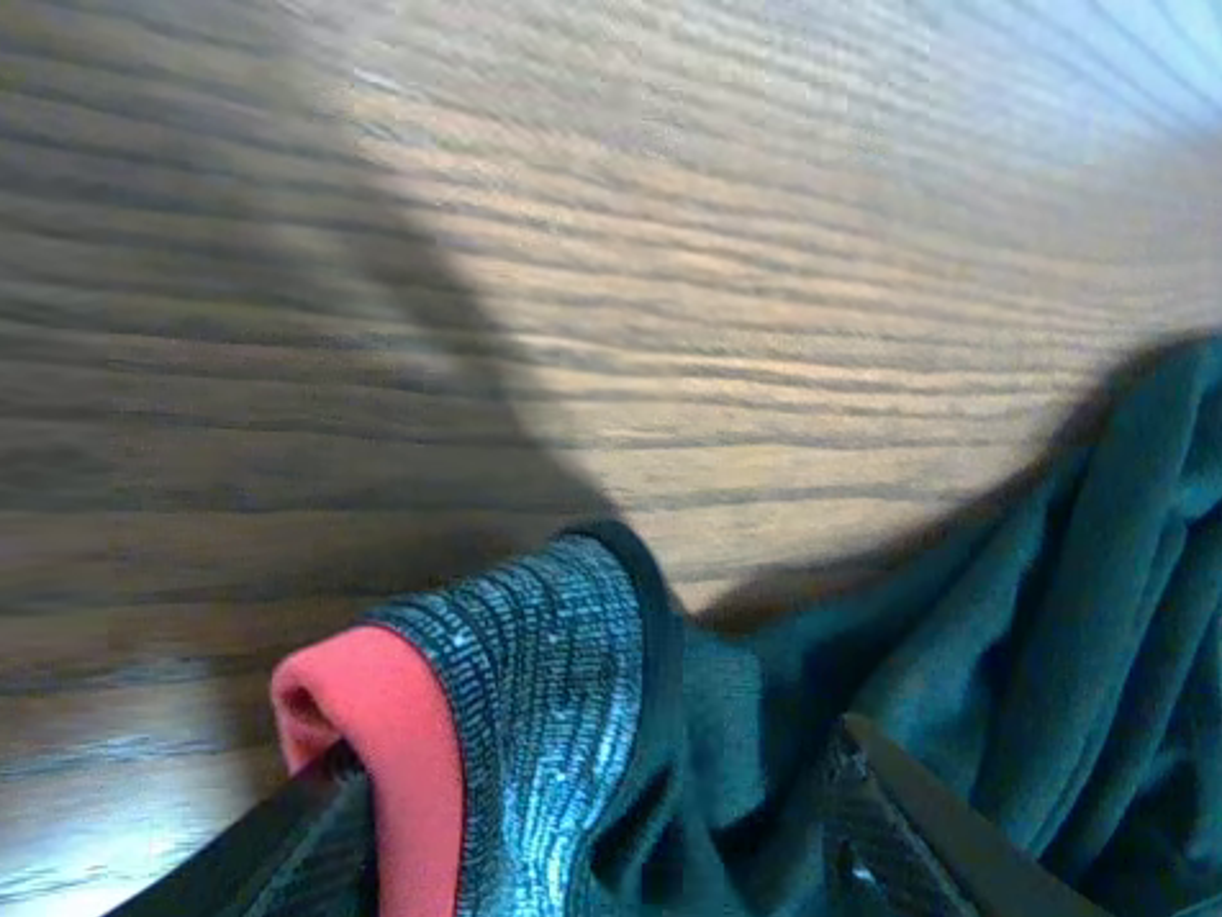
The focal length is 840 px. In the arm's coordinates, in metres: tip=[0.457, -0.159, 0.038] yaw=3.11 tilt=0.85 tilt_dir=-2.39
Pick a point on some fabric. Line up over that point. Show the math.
Fabric: at (358, 692)
Going straight down, the gripper lands at: (522, 735)
Error right in the image ≈ -0.025 m
Error up in the image ≈ 0.009 m
Image right, in the arm's axes = (cos(yaw), sin(yaw)) = (cos(3.11), sin(3.11)) = (-1.000, 0.032)
Image up, in the arm's axes = (-sin(yaw), cos(yaw)) = (-0.032, -1.000)
Move = error right × image right + error up × image up = -0.025 × (-1.000, 0.032) + 0.009 × (-0.032, -1.000) = (0.025, -0.010) m
Target = tip + move = (0.457, -0.159) + (0.025, -0.010) = (0.482, -0.169) m
Distance to move = √(0.025² + (-0.010)²) = 0.027 m
Lined up already (within 0.02 m)? 0.027 ≥ 0.02, so no
